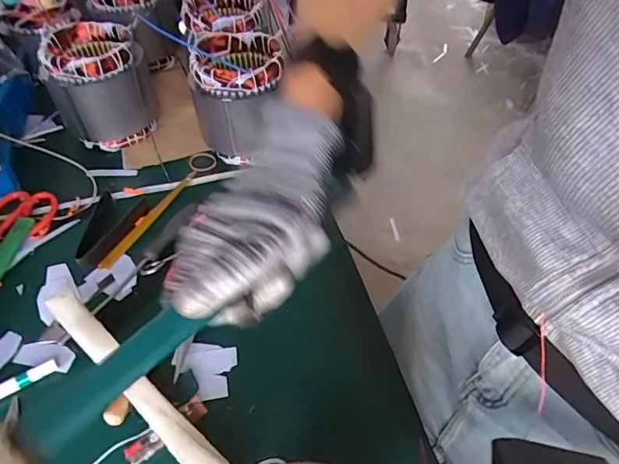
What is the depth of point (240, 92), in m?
0.672
